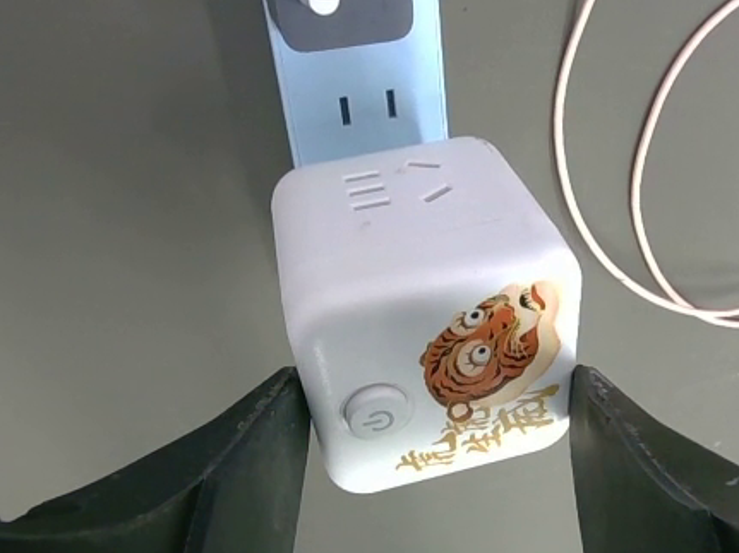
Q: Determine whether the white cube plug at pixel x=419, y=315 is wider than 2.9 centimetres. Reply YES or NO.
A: YES
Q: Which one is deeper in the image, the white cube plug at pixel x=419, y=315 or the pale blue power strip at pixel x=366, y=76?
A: The farther one is the pale blue power strip.
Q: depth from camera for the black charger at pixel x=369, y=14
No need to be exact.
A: Roughly 14 centimetres from the viewpoint.
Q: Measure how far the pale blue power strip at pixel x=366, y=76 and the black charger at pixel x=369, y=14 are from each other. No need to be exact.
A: 4 centimetres or so.
